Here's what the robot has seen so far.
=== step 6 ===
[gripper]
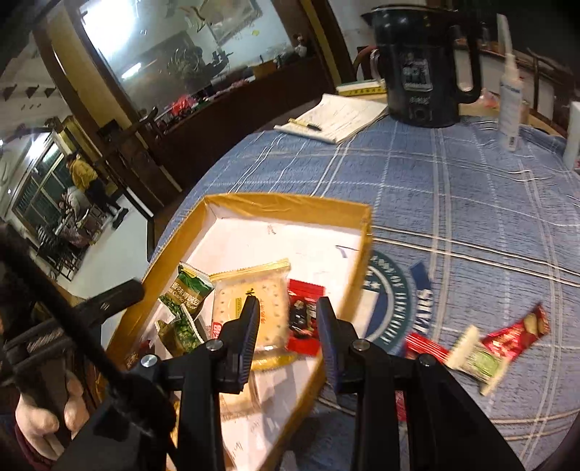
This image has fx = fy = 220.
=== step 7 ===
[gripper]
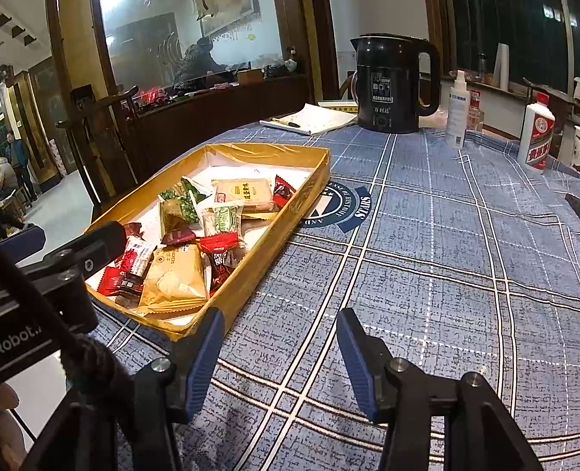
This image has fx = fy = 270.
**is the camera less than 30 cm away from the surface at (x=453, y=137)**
no

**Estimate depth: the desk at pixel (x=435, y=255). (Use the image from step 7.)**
23.7 cm

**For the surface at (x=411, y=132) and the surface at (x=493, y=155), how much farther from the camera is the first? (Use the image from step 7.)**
11.2 cm

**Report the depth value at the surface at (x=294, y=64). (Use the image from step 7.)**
149.6 cm

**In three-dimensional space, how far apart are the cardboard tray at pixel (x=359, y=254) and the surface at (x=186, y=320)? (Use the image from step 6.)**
16.9 cm

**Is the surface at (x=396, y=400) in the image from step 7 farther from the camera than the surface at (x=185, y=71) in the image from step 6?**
no

